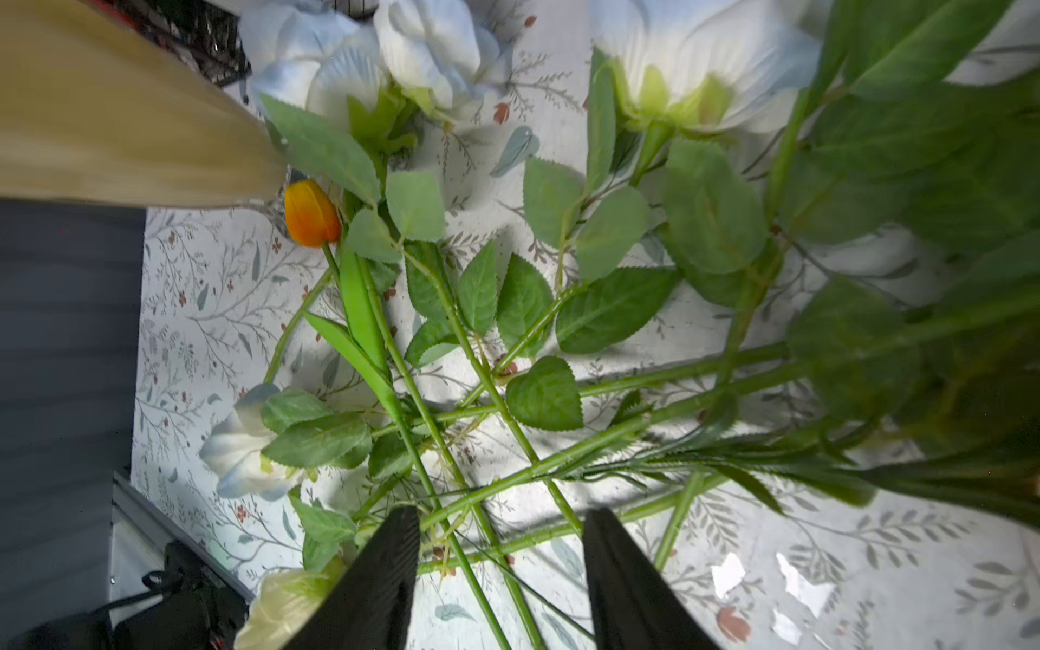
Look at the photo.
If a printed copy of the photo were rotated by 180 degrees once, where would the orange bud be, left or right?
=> Right
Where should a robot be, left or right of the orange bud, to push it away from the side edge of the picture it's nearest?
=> Left
